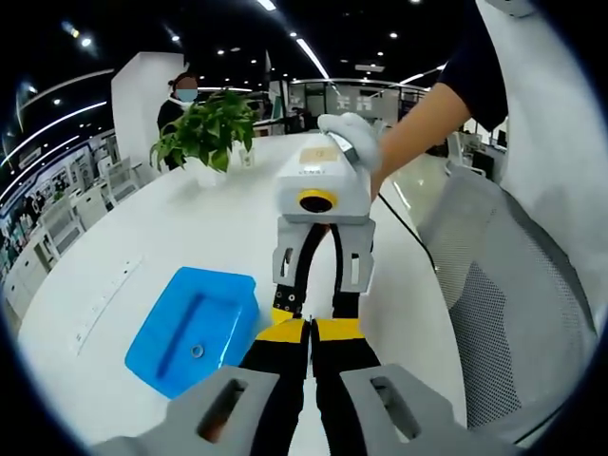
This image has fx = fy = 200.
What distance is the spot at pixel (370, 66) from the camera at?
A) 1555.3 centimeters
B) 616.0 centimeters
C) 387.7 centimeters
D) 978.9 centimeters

C) 387.7 centimeters

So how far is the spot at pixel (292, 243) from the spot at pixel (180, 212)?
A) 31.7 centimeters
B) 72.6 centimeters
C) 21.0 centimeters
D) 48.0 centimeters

D) 48.0 centimeters

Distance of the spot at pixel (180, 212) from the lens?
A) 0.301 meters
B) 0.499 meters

B) 0.499 meters

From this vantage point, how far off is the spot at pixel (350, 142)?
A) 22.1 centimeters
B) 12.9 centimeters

B) 12.9 centimeters

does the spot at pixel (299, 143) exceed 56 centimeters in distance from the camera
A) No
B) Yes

B) Yes

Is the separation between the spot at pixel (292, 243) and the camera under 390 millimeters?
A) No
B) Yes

B) Yes

